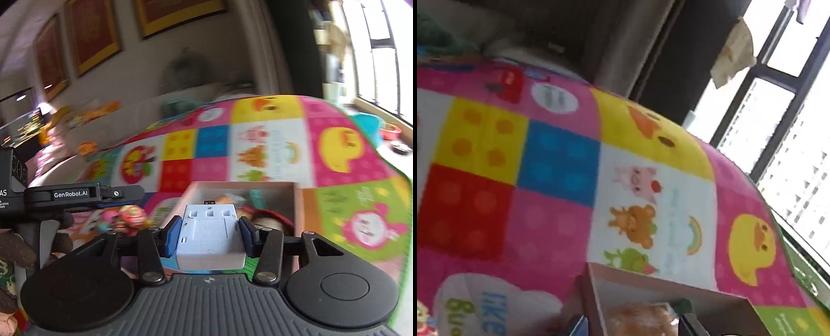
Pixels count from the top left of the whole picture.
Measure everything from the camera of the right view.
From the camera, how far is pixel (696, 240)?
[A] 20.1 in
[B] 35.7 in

[A]

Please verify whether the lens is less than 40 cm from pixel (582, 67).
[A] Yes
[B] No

[B]

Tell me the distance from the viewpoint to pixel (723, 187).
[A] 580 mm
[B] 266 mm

[A]

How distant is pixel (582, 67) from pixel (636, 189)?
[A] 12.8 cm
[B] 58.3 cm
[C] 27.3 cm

[B]

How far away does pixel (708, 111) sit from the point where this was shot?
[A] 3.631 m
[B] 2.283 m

[A]

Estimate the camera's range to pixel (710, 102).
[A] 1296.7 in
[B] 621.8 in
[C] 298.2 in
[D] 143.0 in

[D]

